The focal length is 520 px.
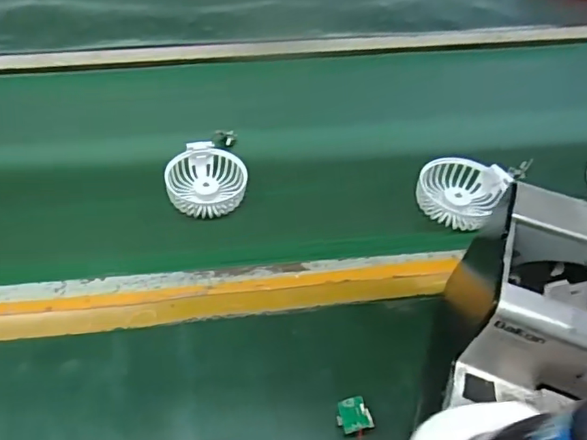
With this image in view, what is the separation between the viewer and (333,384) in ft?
1.430

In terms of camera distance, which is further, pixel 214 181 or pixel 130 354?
pixel 214 181

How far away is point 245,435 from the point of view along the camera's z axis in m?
0.400

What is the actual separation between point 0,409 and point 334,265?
0.328 m

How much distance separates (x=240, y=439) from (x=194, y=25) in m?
0.667

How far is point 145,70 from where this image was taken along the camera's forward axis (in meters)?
0.792

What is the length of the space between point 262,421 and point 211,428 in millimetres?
40

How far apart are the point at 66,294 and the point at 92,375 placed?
8.8 cm

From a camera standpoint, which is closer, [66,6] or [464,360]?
[464,360]

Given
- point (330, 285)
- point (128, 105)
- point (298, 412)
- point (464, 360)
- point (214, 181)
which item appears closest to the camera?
point (464, 360)

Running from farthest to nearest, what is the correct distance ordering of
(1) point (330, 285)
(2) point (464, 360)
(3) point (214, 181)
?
(3) point (214, 181) > (1) point (330, 285) > (2) point (464, 360)

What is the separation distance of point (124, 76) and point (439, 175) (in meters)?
0.488

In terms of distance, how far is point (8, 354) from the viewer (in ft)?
1.367

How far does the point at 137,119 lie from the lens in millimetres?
813

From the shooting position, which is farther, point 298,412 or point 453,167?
point 453,167

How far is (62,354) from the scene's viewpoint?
0.426m

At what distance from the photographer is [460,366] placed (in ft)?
1.232

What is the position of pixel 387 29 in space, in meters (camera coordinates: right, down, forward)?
(0.144, -0.304, 0.865)

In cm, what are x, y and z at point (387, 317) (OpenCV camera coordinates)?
(8.0, 8.7, 48.2)

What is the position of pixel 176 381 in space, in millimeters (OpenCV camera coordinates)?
(-98, 135, 420)

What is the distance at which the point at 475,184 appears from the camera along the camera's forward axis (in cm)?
60.3

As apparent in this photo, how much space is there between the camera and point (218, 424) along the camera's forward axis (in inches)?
15.84

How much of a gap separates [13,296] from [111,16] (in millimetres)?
573
